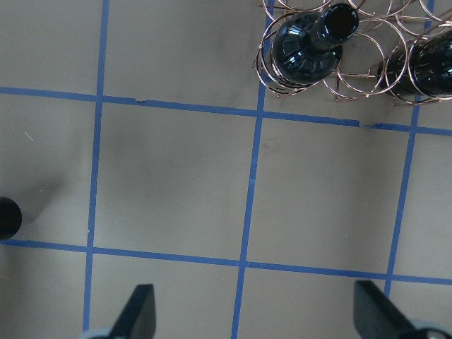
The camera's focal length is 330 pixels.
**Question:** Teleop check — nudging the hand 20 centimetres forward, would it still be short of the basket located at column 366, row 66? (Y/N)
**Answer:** Y

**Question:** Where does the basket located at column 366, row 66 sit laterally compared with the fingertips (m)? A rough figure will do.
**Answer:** Just about 0.20 metres to the right.

